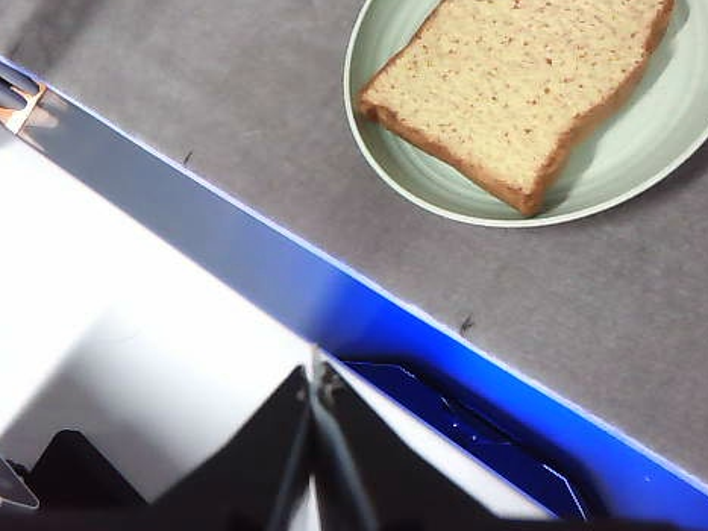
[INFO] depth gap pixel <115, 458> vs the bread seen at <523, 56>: 52 mm
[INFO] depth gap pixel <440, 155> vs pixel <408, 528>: 285 mm
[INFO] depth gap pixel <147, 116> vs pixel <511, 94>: 122 mm
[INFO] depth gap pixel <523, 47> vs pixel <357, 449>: 251 mm
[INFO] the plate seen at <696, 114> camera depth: 324 mm
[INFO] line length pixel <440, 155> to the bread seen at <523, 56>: 63 mm
